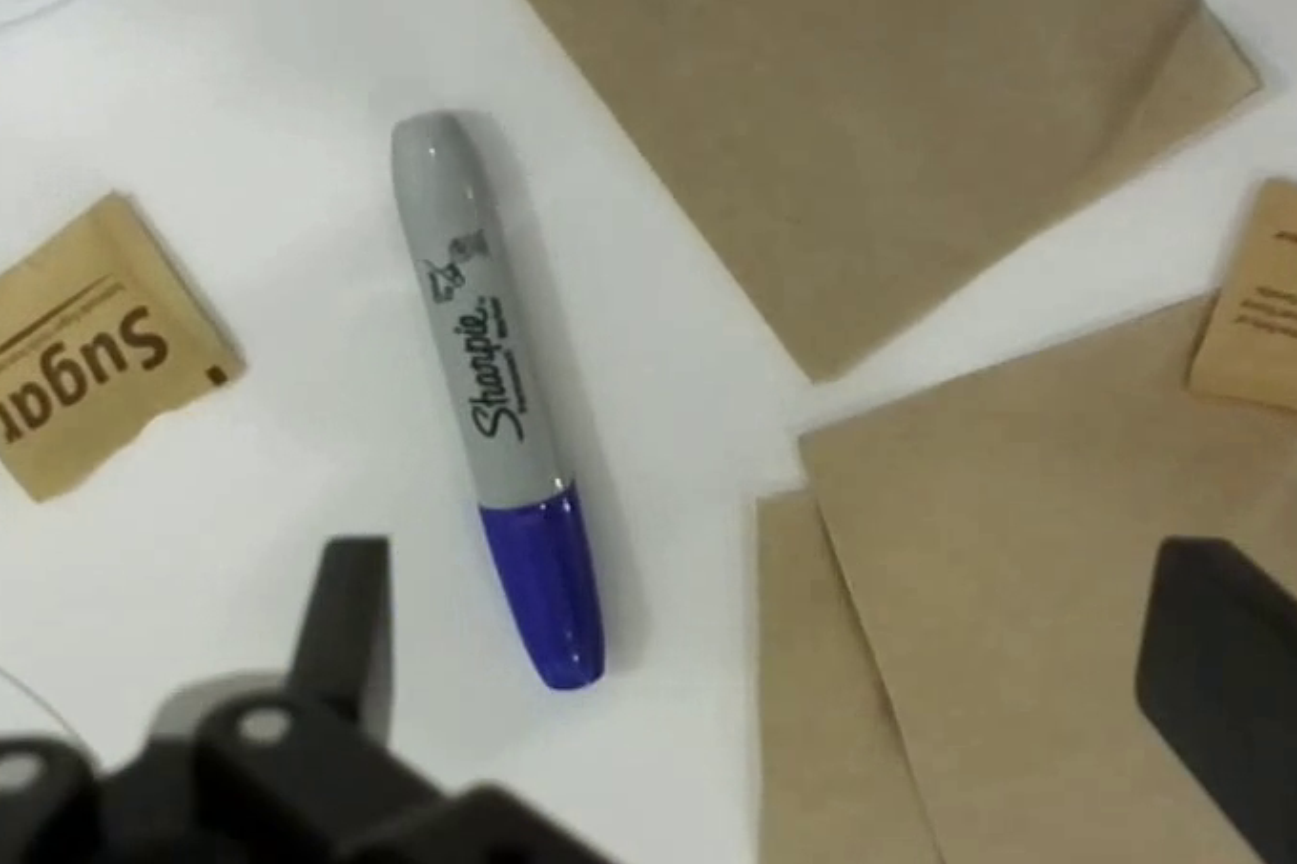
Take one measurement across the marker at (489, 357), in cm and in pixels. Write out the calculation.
Actual size ≈ 13.8 cm
Edges: (425, 115), (577, 688)
Size in the image = √((577 - 425)² + (688 - 115)²) = 593 px
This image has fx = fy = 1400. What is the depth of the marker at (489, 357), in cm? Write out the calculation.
Depth = focal length × actual size / size in the image = 1400 × 13.8 / 593 = 32.6 cm
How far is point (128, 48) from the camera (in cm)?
28.9
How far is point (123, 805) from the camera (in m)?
0.113
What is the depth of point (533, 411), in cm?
30.7
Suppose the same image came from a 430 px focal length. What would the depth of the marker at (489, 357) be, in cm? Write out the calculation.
Depth = focal length × actual size / size in the image = 430 × 13.8 / 593 = 10.0 cm
